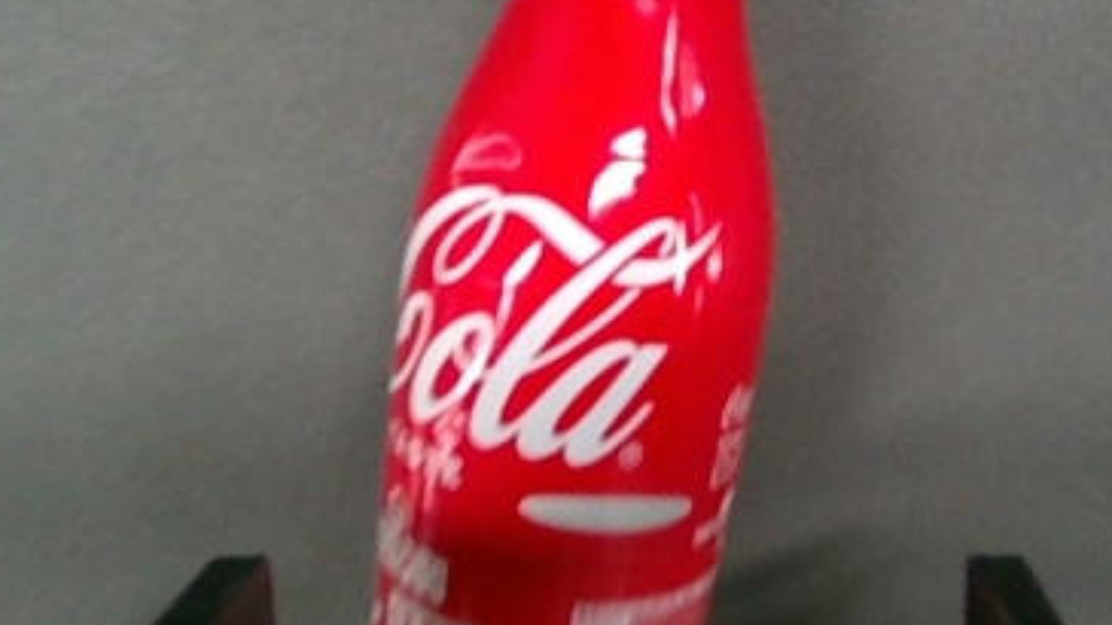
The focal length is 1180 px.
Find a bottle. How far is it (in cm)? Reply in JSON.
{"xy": [589, 251], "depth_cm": 14.7}
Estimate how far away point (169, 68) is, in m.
0.193
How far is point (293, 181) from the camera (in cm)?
19.4
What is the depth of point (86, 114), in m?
0.194
